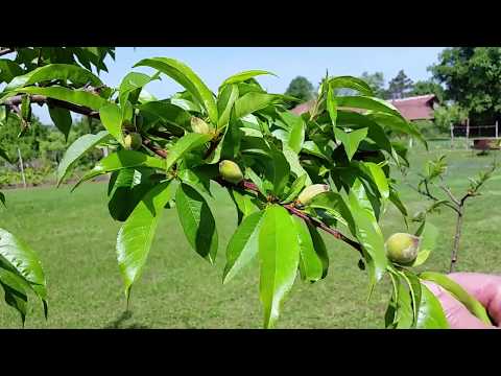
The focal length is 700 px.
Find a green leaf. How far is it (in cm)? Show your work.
Position in the image: (277, 260)
Opposite edges: (271, 327), (280, 206)
Apparent span = sqrt((280 - 271)^2 + (327 - 206)^2) = 121 px
Physical span: about 10.8 cm
Distance from the camera = focal length * physical span / apparent span = 700 * 10.8 / 121 = 62.5 cm
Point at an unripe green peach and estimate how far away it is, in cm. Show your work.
Position in the image: (402, 248)
Opposite edges: (386, 249), (419, 247)
Apparent span = sqrt((419 - 386)^2 + (249 - 247)^2) = 33 px
Physical span: about 3.1 cm
Distance from the camera = focal length * physical span / apparent span = 700 * 3.1 / 33 = 65.8 cm
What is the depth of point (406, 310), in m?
0.658
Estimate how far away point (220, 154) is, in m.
0.656
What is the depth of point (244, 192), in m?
0.668
